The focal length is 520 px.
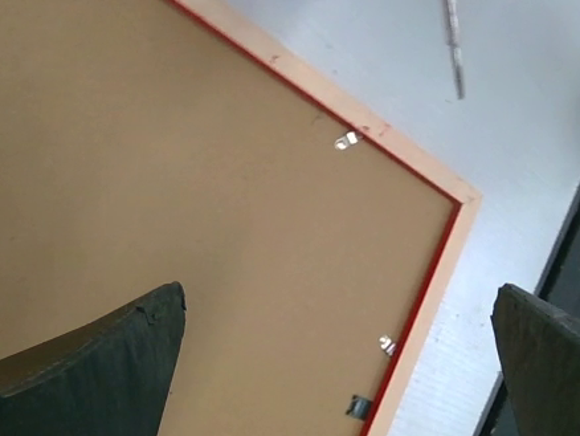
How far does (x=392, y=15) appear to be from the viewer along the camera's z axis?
0.38 m

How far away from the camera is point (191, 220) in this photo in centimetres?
32.0

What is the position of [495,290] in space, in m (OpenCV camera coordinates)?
(0.176, 0.062, 0.428)

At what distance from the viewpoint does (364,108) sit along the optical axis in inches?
14.24

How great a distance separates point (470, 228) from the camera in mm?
399

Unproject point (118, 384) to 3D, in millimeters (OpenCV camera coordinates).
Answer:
(-36, 35, 111)

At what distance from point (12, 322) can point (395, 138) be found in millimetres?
262

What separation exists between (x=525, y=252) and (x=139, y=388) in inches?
15.77

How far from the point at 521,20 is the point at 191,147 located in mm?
309

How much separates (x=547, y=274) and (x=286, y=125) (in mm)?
284

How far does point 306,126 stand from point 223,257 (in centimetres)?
10.2

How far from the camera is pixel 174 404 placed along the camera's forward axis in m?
0.32

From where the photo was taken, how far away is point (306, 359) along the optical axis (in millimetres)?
351

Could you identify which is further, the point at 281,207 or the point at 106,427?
the point at 281,207

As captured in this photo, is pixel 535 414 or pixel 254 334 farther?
pixel 254 334

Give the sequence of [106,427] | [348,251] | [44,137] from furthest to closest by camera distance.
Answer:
[348,251] → [44,137] → [106,427]

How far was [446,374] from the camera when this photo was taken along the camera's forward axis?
16.07 inches

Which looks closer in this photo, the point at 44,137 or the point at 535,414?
the point at 535,414

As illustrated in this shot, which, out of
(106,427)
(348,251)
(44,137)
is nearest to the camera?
(106,427)

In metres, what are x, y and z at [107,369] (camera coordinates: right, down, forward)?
(-0.036, 0.030, 0.106)

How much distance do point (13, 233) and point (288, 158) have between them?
161mm

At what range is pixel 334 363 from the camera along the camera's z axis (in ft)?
1.18

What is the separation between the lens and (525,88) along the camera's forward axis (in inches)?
17.18
